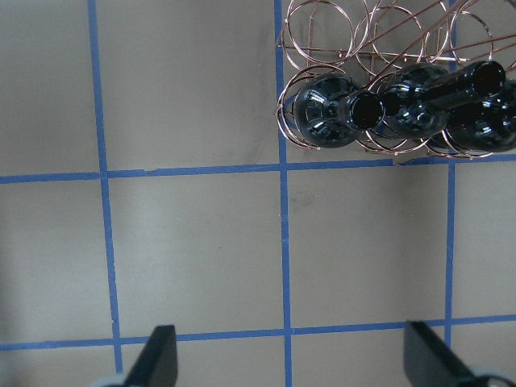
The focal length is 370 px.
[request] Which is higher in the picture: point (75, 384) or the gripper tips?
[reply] the gripper tips
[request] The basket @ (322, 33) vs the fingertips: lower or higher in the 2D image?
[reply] higher
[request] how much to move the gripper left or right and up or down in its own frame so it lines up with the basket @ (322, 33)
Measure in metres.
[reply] 0.071 metres to the right and 0.239 metres up
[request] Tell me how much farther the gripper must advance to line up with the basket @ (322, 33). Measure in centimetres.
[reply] 35.8 centimetres
